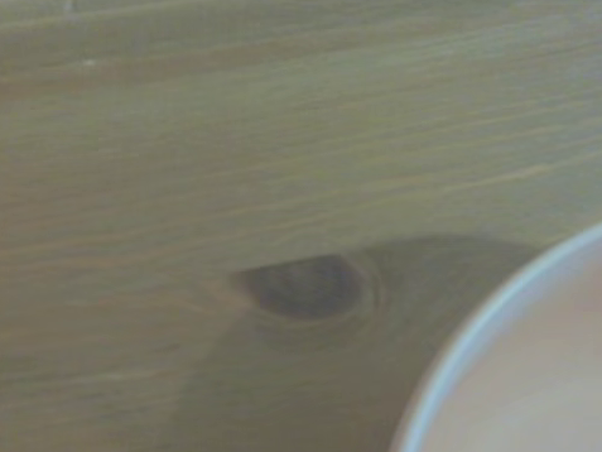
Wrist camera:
how far between the bowl at (544, 441) and the dark knot at (301, 287)
[A] 12.4 cm
[B] 6.0 cm
B
For this image, determine the depth of the dark knot at (301, 287).
[A] 5.0 cm
[B] 11.3 cm
[C] 17.0 cm
[D] 7.5 cm
C
From where this photo was taken, how far away is the surface at (289, 246)?
[A] 17.1 cm
[B] 25.1 cm
A
Estimate how far from the lens the bowl at (544, 441) is.
[A] 10.7 cm
[B] 25.0 cm
[C] 16.4 cm
[D] 38.2 cm
C
